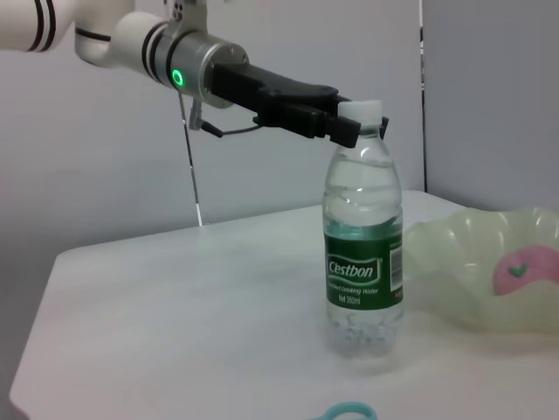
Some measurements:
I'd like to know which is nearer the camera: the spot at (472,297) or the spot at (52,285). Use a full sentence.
Of the spot at (472,297) and the spot at (52,285), the lower depth value goes to the spot at (472,297).
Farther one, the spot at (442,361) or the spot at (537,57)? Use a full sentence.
Between the spot at (442,361) and the spot at (537,57), the one lying at greater depth is the spot at (537,57).
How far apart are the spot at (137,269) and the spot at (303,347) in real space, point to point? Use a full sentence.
The actual distance between the spot at (137,269) and the spot at (303,347) is close to 0.312m.
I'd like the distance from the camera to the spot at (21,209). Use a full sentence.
Measured from the camera, the spot at (21,209) is 0.790m away.
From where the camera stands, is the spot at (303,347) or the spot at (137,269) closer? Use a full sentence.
Of the two, the spot at (303,347) and the spot at (137,269), the one nearest the camera is the spot at (303,347).
